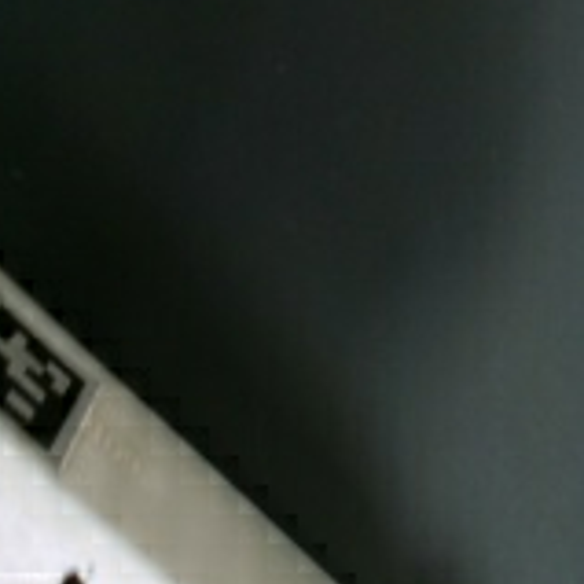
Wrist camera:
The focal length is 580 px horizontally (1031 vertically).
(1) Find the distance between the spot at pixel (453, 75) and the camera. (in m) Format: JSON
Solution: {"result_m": 0.123}
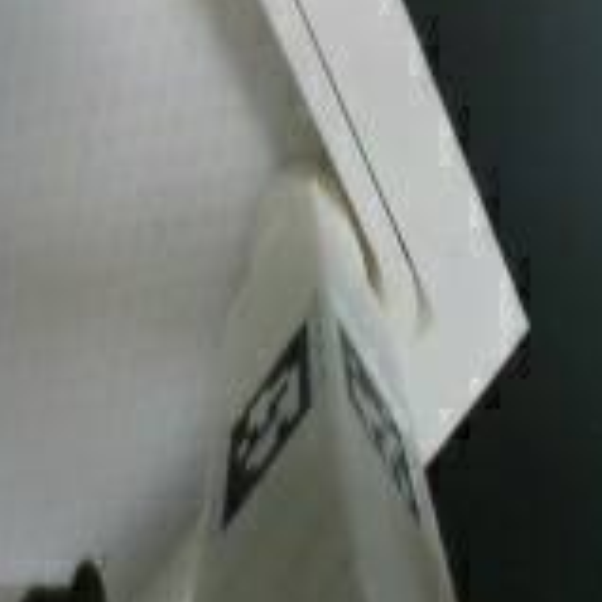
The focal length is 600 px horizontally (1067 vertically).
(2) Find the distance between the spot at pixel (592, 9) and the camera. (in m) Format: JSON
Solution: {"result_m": 0.186}
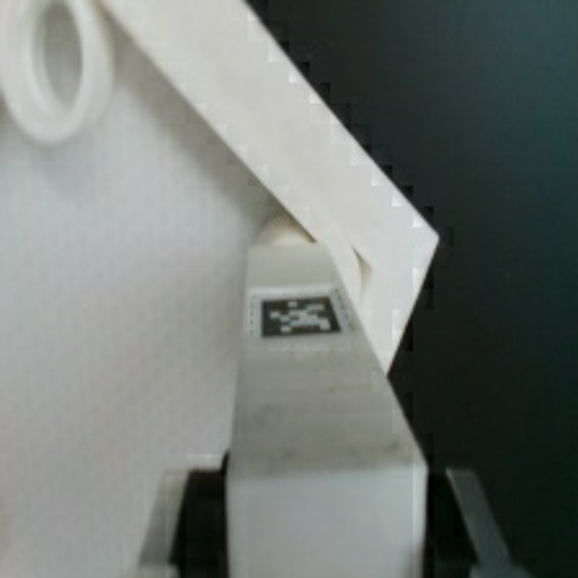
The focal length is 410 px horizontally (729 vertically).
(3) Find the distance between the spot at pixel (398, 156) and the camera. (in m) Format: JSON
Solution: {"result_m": 0.188}
